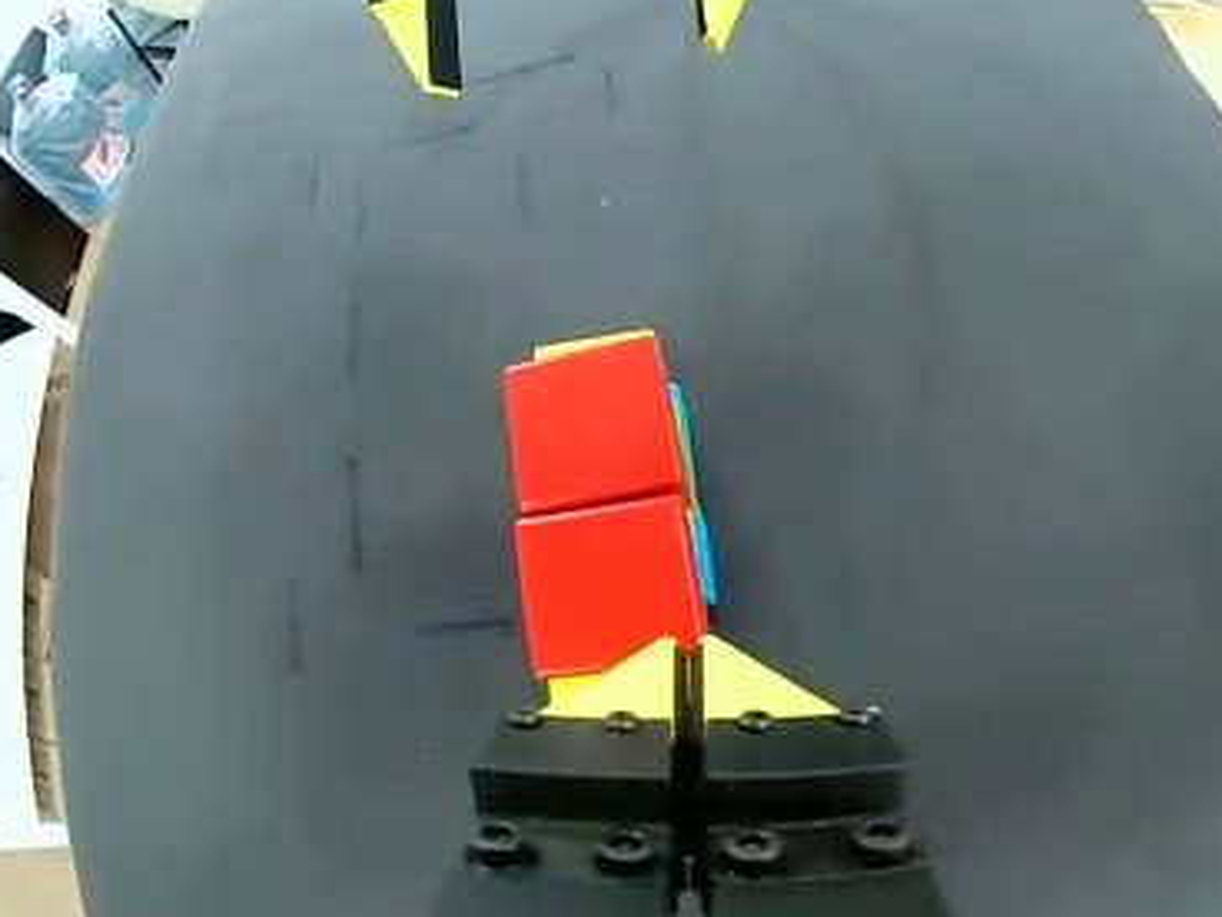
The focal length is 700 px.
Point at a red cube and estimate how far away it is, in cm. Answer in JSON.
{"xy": [606, 573], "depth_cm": 11.9}
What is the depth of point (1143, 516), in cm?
22.2
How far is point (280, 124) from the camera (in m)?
0.346
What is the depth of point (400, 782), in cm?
20.9
